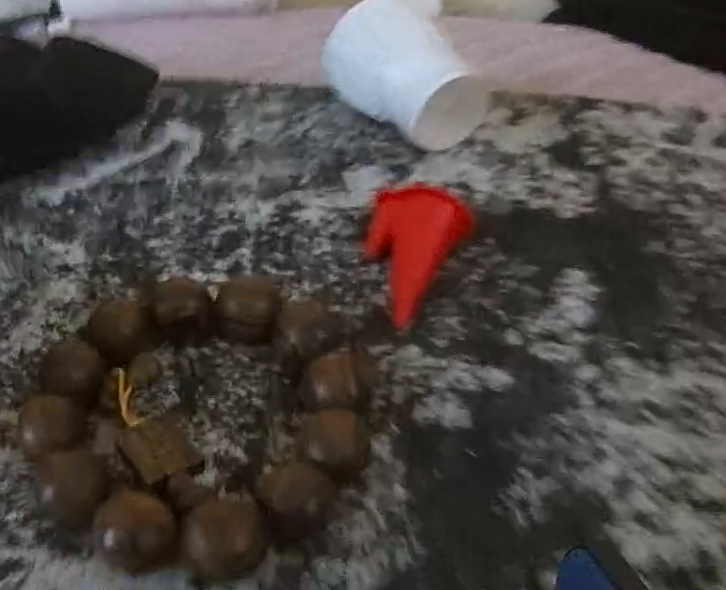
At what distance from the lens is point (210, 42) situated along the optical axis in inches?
14.93

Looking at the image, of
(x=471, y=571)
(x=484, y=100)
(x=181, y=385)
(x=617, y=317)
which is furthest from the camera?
(x=484, y=100)

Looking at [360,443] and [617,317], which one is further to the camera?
[617,317]

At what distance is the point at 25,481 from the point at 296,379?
7.8 cm

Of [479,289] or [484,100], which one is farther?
[484,100]

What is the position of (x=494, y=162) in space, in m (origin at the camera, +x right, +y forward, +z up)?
(0.061, 0.280, 0.060)

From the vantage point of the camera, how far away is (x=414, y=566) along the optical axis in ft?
0.439

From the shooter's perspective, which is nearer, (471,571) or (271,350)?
(471,571)

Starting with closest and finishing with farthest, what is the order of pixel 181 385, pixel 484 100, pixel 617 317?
pixel 181 385 < pixel 617 317 < pixel 484 100

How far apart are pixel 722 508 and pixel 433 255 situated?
0.120 metres

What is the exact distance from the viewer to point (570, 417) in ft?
0.562

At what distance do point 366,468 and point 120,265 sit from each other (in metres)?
0.114

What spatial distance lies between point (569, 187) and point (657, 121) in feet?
0.342

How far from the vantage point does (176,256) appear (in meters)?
0.213

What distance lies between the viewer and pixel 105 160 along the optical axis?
259 mm

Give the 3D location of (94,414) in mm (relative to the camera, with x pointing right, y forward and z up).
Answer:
(-72, 156, -32)

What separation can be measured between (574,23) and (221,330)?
43.0 cm

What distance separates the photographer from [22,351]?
17.1 centimetres

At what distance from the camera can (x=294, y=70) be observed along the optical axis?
344 millimetres

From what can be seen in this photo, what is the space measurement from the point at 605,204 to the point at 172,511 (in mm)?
217

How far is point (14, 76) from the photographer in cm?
22.9

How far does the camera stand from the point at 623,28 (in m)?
0.434

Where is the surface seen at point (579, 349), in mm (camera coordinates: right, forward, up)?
(69, 192, -16)
